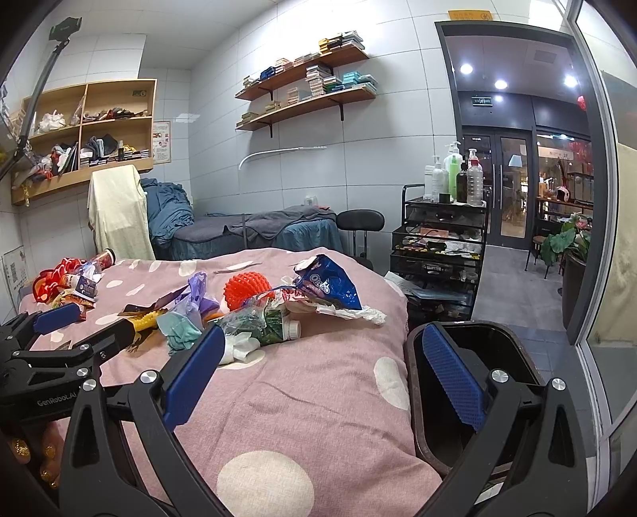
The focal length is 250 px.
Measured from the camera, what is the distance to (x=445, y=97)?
103.8cm

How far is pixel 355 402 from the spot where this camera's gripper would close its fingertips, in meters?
0.12

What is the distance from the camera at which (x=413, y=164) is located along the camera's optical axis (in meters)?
1.28

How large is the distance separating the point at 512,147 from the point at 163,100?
5414mm

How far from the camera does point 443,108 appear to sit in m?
1.07

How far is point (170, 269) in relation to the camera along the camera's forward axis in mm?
660

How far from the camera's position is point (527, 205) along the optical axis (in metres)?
3.02

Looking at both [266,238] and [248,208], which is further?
[248,208]

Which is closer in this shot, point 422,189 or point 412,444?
point 412,444

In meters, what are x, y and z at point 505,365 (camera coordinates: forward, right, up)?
(0.309, 0.318, -0.189)

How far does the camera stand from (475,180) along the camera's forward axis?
0.76 meters

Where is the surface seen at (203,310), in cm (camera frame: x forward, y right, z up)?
(37.6, -20.5, -9.0)

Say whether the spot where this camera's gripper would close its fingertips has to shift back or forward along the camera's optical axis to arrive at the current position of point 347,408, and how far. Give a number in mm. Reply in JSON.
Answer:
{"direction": "forward", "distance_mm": 58}

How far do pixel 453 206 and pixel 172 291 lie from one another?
37.07 inches

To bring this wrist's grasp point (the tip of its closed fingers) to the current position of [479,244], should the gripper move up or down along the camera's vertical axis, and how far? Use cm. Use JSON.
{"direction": "up", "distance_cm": 7.8}

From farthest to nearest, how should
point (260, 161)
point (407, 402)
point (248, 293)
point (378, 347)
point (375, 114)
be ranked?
point (260, 161), point (375, 114), point (248, 293), point (378, 347), point (407, 402)

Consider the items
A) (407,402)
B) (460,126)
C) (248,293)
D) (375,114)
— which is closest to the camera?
(407,402)

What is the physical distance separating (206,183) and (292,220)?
1938 mm

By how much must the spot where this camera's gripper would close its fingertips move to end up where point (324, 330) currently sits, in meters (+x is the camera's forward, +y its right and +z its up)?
(0.184, 0.001, -0.060)

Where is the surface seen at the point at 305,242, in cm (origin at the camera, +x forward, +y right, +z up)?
(127.1, -8.9, 7.4)

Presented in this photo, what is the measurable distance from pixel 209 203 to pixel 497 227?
4.48 m

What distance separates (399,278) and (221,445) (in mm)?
871

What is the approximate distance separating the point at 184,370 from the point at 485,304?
2.32 meters

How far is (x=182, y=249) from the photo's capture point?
1647 millimetres

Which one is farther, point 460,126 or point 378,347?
point 460,126

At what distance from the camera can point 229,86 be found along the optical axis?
1.98 m

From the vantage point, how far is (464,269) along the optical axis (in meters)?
0.71
